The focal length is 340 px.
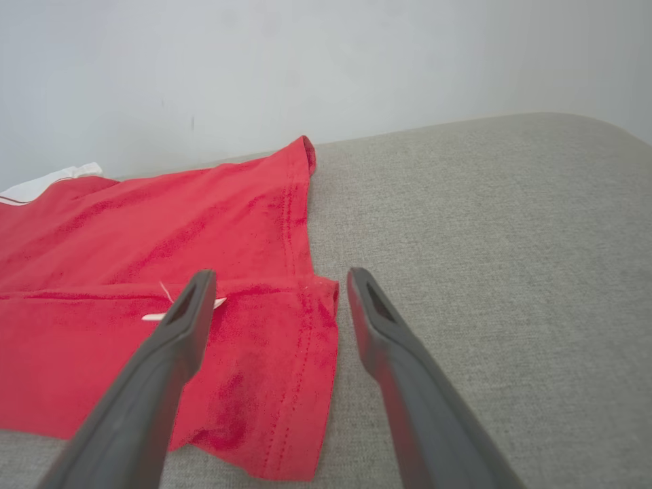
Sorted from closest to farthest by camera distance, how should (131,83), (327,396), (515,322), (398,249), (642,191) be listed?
(327,396) → (515,322) → (398,249) → (642,191) → (131,83)

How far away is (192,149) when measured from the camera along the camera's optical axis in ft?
1.726

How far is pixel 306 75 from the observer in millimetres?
476

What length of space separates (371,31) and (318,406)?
466mm

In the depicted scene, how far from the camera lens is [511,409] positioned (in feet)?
0.450

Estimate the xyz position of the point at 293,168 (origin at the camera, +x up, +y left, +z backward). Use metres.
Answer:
(0.063, 0.027, -0.280)

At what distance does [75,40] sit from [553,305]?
23.64 inches

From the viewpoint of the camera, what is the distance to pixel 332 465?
0.125 metres

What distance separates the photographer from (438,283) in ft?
0.623

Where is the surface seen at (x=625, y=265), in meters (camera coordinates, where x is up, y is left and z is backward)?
(-0.012, -0.164, -0.192)

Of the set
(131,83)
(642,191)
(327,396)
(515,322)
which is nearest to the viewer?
(327,396)

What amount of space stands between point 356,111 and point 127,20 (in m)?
0.328

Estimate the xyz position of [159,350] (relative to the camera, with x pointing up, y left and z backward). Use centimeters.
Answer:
(-2.5, 3.9, -7.3)

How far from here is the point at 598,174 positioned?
267 millimetres

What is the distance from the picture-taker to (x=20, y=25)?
40.6 cm

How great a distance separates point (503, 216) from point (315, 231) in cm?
12.5

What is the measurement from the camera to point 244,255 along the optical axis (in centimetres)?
22.2

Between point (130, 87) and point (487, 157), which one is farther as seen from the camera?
point (130, 87)

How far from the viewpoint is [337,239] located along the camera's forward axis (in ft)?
0.750

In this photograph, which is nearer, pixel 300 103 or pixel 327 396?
pixel 327 396

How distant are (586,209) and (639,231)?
0.101 feet

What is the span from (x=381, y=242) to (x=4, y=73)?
0.598m

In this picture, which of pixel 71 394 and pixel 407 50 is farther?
pixel 407 50
